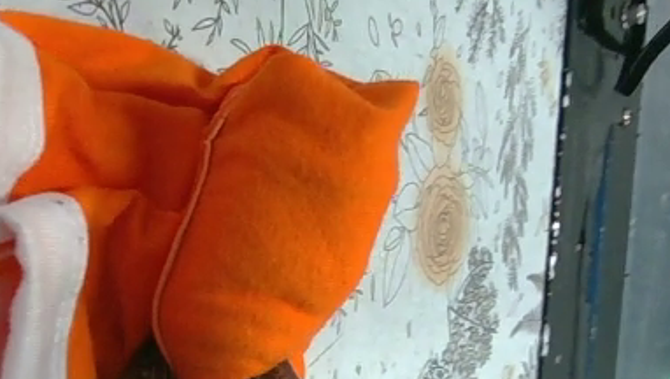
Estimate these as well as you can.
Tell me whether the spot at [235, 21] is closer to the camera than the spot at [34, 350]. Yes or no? no
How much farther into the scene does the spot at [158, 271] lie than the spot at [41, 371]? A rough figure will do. 3cm
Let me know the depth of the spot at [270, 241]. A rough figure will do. 12cm
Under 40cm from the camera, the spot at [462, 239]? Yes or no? yes
